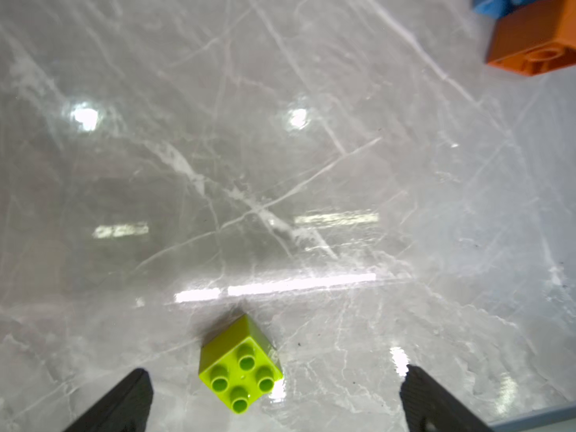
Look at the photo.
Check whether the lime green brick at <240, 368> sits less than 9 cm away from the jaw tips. yes
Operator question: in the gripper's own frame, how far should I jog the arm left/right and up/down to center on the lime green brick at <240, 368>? left by 1.8 cm; down by 2.4 cm
